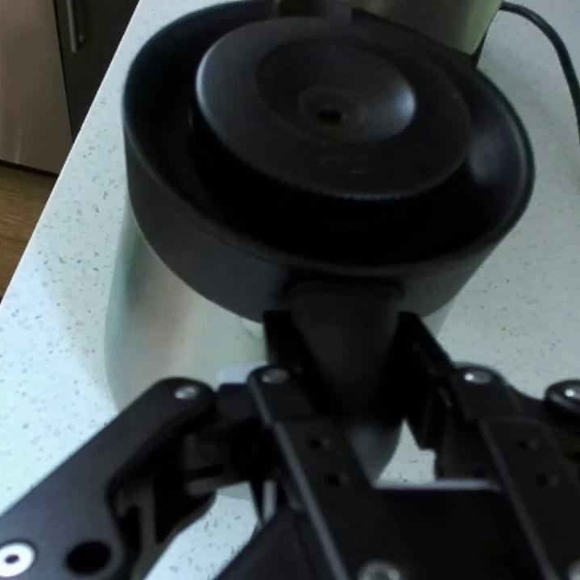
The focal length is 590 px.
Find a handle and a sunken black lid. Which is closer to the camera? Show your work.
Handle: at (77, 35), depth ~ 104.3 cm
Sunken black lid: at (328, 150), depth ~ 15.5 cm
Depths: 15.5 < 104.3
Answer: sunken black lid
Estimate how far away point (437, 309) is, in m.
0.17
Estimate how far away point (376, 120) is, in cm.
16.5
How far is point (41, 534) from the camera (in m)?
0.08
